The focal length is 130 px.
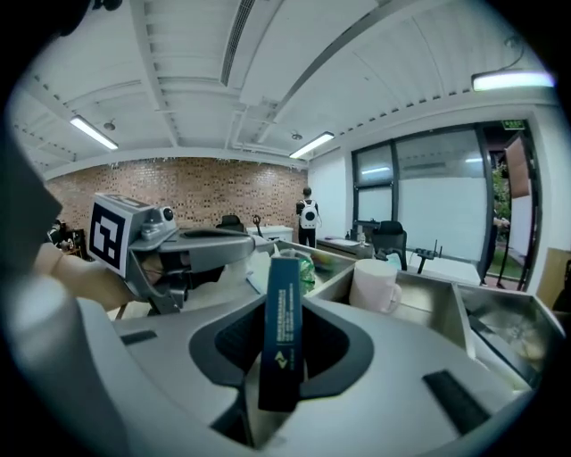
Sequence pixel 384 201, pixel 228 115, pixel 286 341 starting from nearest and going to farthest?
pixel 286 341 → pixel 228 115 → pixel 384 201

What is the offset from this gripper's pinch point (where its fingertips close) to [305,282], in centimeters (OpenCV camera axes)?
(6.4, 10.1, 26.3)

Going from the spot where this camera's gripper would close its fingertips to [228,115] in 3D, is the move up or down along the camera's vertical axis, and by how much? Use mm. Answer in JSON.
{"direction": "up", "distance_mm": 2091}

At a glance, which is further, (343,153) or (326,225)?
(326,225)

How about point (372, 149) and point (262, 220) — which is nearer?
point (372, 149)

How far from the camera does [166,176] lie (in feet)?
7.960

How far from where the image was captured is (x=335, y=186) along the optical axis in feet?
9.780

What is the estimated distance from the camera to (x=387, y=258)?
1236mm

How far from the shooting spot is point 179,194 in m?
2.643

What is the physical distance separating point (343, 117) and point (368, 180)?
4.660 feet

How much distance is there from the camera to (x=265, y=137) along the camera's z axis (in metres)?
2.532

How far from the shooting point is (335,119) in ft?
6.731

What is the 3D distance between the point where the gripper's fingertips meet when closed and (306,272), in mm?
279

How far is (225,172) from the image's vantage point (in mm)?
3043

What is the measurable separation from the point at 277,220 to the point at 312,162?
6.354ft

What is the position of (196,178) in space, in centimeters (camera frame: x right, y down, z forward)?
(-210.9, -118.1, 277.2)

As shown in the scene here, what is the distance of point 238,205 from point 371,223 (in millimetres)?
3161

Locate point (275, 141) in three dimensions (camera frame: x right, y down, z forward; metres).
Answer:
(-0.254, -2.124, 2.959)

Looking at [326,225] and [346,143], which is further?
[326,225]

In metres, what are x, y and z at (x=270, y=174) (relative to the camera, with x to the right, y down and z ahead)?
(-0.409, -1.488, 3.554)

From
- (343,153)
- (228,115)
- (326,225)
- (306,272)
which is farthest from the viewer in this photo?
(326,225)

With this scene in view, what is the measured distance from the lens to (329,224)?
3.229 metres

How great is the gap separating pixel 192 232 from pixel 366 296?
30.2 cm

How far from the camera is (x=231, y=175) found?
3122mm

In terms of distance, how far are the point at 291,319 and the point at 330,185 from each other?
3406 mm

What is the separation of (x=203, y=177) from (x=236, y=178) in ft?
2.647

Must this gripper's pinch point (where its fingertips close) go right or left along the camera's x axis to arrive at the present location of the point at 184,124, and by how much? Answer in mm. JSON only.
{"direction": "left", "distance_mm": 1961}
